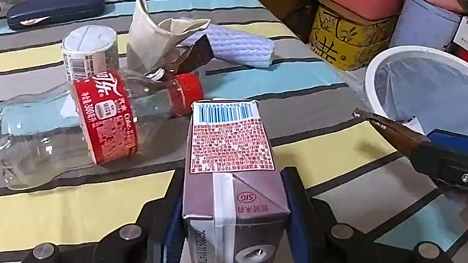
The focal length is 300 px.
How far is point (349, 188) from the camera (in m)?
0.212
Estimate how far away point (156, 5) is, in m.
0.420
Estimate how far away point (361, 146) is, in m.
0.248
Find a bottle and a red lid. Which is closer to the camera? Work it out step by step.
Bottle: pixel (102, 118), depth ≈ 16.6 cm
Red lid: pixel (188, 83), depth ≈ 21.9 cm
Depths: 16.6 < 21.9
Closer to the camera: bottle
